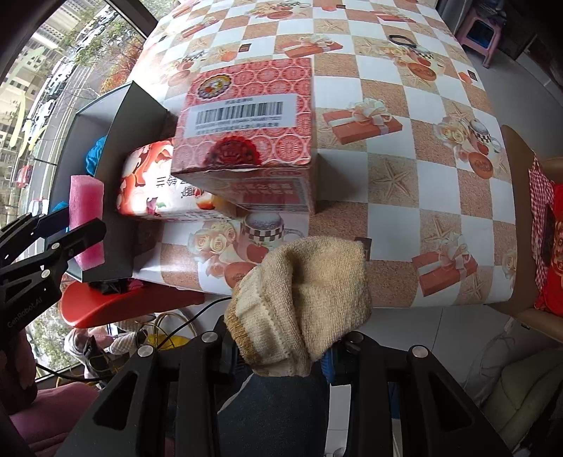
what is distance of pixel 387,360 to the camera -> 6.6 centimetres
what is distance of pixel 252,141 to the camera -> 9.5 centimetres
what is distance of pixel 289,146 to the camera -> 9.2 centimetres
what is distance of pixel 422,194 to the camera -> 21.7 centimetres
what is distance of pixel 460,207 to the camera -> 20.6 centimetres
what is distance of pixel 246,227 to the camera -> 24.9 centimetres
